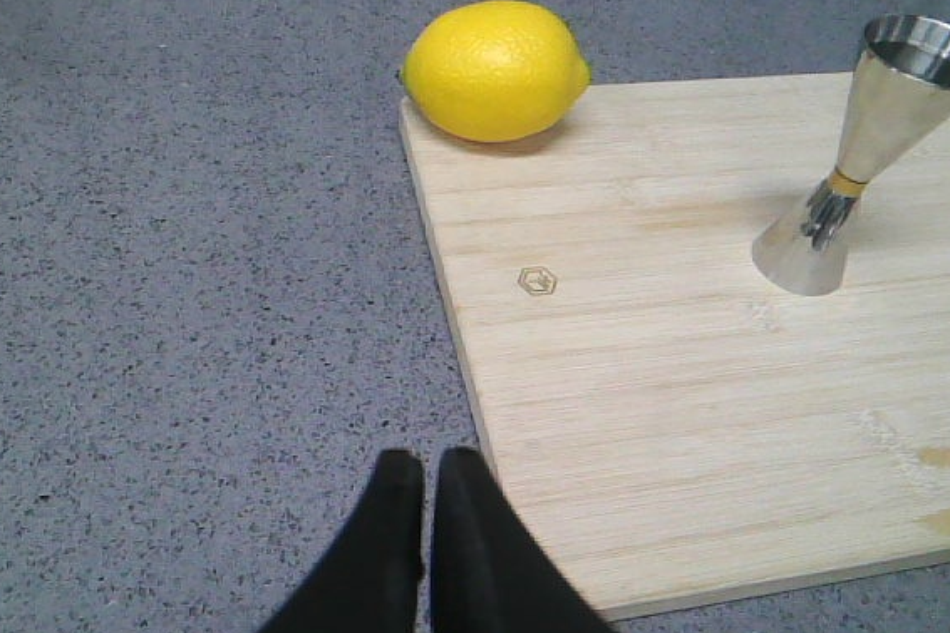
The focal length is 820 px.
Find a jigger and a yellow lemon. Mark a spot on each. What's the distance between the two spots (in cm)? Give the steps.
Jigger: pixel (908, 82), depth ≈ 28.7 cm
Yellow lemon: pixel (495, 69), depth ≈ 37.5 cm
Difference across the image ≈ 13.8 cm
Depth difference = 37.5 − 28.7 = 8.8 cm
Straight-line distance = √(difference across the image² + depth difference²) = √(13.8² + 8.8²) = 16.4 cm
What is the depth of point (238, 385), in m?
0.34
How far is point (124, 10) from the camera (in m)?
0.50
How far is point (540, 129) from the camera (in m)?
0.40
